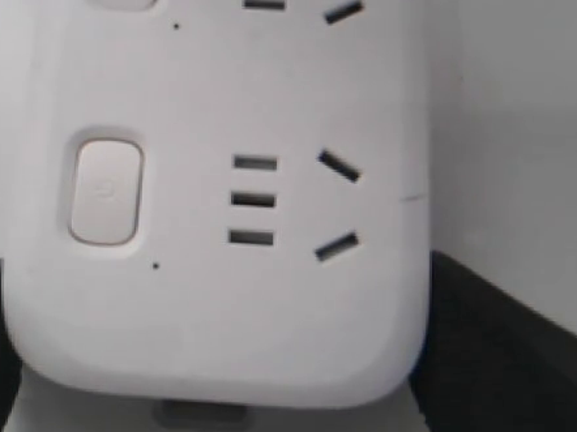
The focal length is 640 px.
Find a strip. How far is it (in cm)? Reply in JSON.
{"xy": [223, 317], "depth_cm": 9.8}
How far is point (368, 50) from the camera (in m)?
0.11
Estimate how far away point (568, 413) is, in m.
0.07
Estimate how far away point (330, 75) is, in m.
0.11
